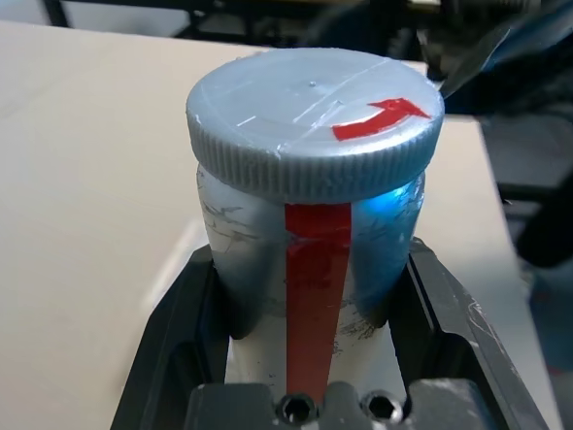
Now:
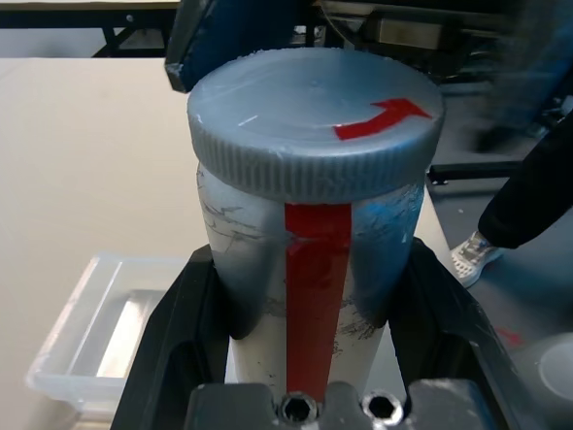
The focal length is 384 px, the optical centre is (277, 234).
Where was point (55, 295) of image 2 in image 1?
[152, 251]
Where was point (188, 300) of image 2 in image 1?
on the gripper
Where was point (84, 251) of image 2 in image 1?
[178, 218]
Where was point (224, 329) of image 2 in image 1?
on the gripper
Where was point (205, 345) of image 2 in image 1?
on the gripper
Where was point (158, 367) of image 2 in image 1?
on the gripper
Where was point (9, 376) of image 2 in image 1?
[114, 311]
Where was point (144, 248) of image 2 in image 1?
hidden
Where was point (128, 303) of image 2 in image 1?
hidden
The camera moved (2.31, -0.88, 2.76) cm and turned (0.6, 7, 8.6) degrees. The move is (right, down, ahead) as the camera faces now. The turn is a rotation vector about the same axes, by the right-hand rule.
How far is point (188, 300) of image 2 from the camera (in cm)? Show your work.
Same point in image 1: it moves with the camera, so can't triangulate
Depth: about 8.9 cm
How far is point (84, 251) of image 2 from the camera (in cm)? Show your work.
Same point in image 1: (178, 218)
Lens distortion: small
Corrected for the turn = (178, 218) rotated by (-0.6, -7, -8.6) degrees = (125, 241)
Shift in x = 125 - 84 = 41 px
Pixels from centre = 125 - 277 = -152 px
Depth = (focal length * move right - pixels from centre * move ahead) / shift = (384 * 2.31 - (-152) * 2.76) / 41 = (887.04 - (-419.52)) / 41 = 1306.56 / 41 = 31.9 cm
